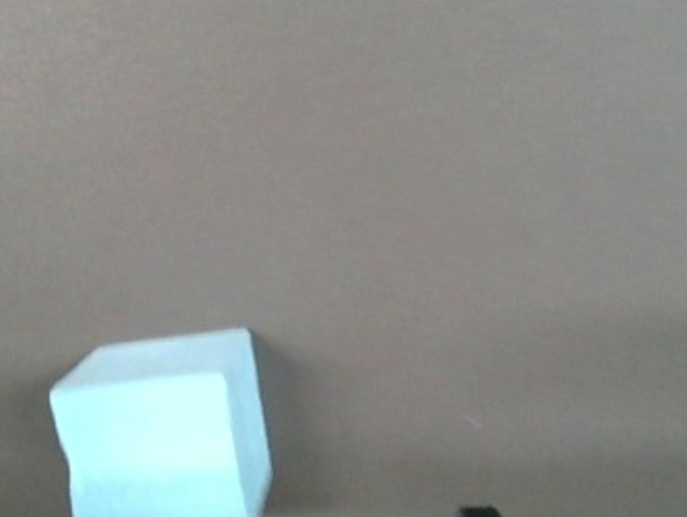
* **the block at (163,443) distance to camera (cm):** 25.4
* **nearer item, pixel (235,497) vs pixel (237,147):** pixel (235,497)
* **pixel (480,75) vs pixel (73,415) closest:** pixel (73,415)
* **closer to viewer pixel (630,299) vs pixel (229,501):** pixel (229,501)
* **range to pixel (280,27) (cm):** 29.7
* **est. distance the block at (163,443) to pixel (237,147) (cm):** 11.5
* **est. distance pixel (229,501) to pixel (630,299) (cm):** 17.0
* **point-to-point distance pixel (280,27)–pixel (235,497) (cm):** 16.9
